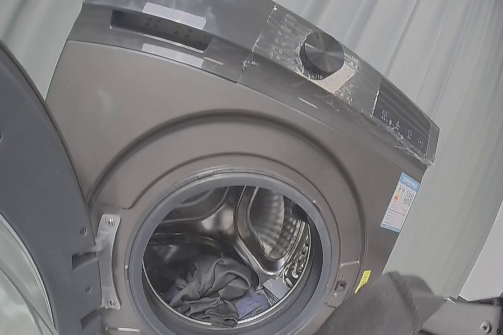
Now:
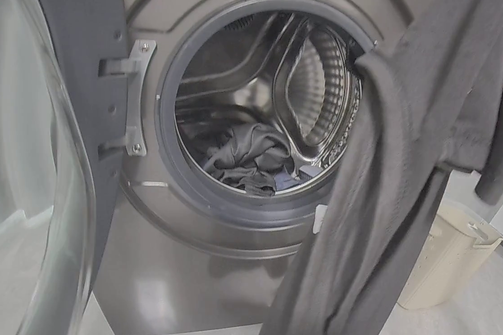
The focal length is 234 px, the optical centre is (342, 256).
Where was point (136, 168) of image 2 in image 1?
[112, 317]
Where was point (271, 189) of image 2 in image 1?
[233, 320]
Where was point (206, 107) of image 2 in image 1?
[177, 233]
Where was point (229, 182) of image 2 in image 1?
[195, 315]
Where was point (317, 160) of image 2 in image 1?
[279, 273]
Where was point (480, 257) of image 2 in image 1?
out of view
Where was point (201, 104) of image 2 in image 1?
[173, 230]
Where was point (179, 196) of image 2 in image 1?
out of view
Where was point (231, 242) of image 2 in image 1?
out of view
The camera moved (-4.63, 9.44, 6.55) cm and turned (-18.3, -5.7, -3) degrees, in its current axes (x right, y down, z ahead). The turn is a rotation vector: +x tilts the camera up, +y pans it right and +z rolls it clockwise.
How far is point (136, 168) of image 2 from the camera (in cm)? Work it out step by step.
Match in image 1: (112, 317)
Lens distortion: too large to triangulate
Estimated depth ~ 22.1 cm
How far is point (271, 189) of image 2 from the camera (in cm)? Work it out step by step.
Match in image 1: (233, 320)
Lens distortion: too large to triangulate
Estimated depth ~ 42.3 cm
